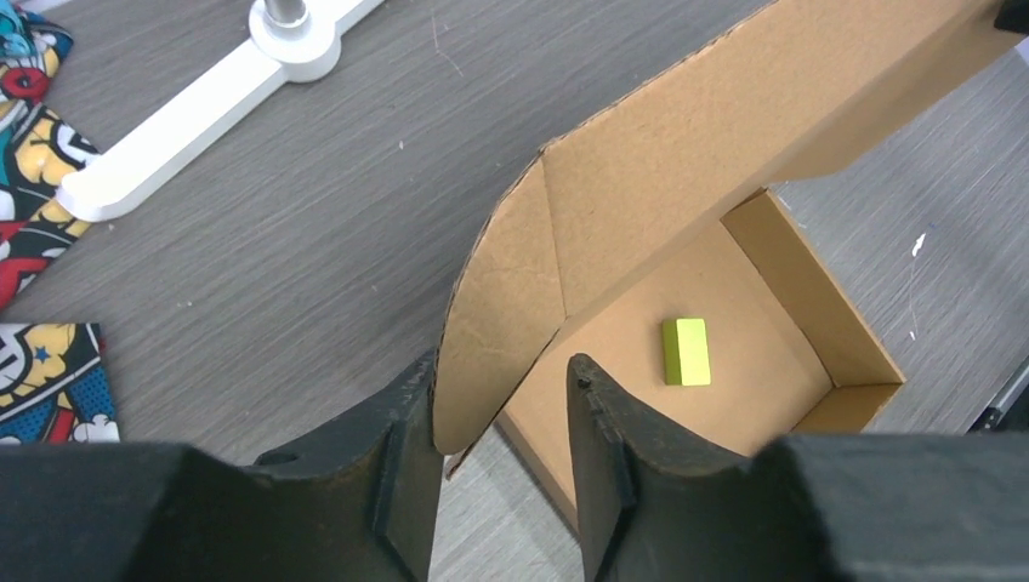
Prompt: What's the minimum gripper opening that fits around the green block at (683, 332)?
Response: 3.3 centimetres

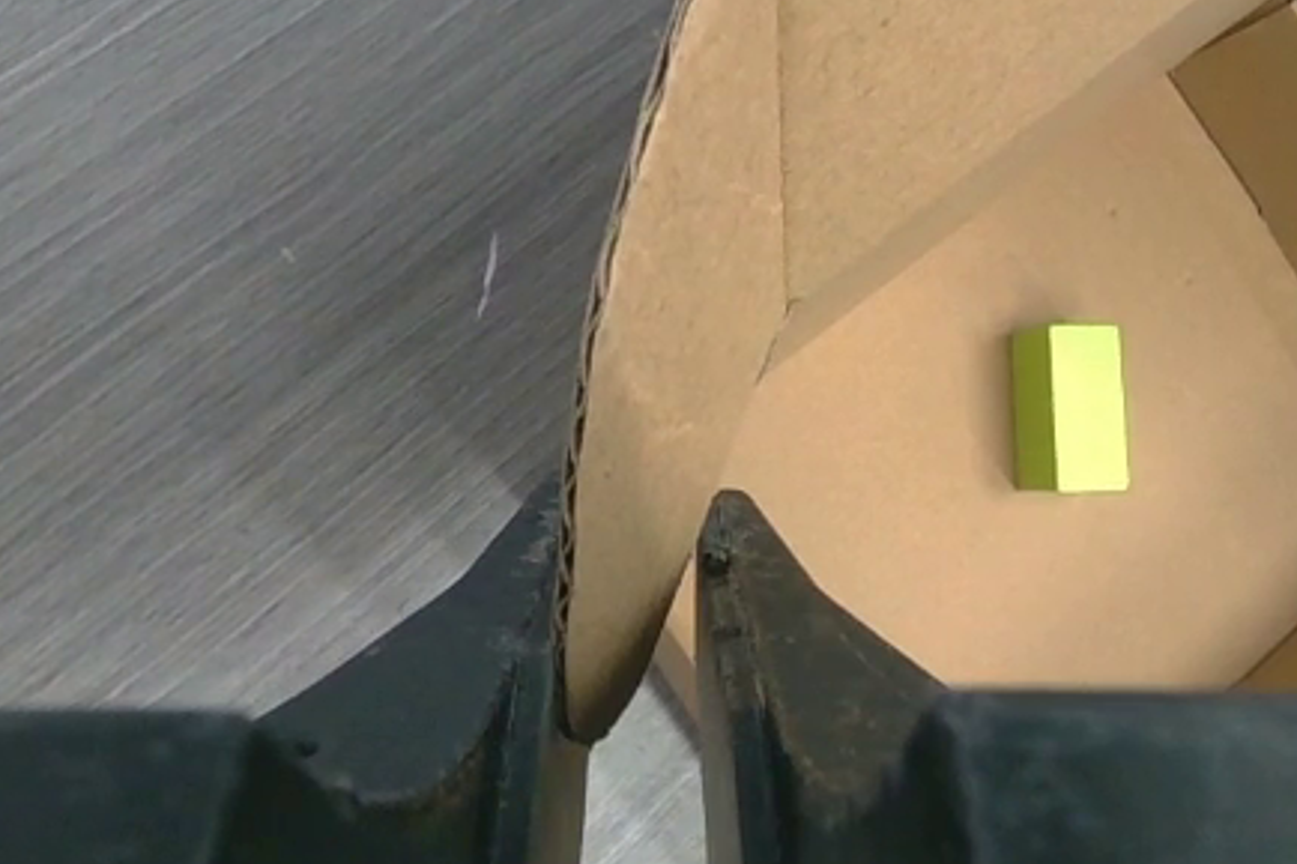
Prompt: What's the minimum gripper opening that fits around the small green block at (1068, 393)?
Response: 3.2 centimetres

